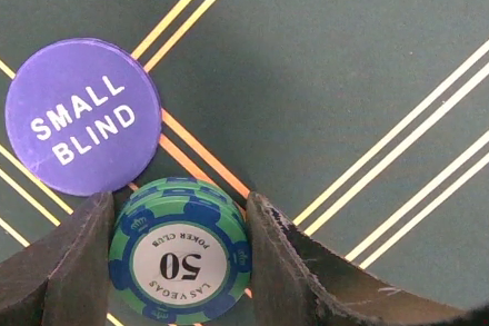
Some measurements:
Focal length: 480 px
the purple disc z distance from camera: 14.3 centimeters
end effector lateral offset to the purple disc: Left: 2.8 centimeters
